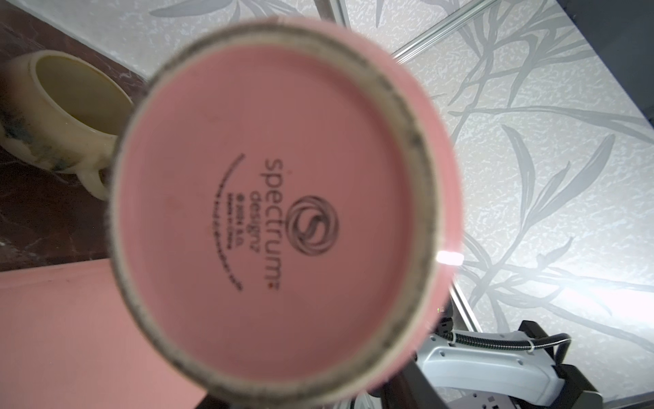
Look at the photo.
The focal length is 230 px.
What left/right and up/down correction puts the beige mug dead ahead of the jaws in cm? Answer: Left: 22.8cm / up: 5.9cm.
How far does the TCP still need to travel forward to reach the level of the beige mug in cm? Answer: 14.7cm.
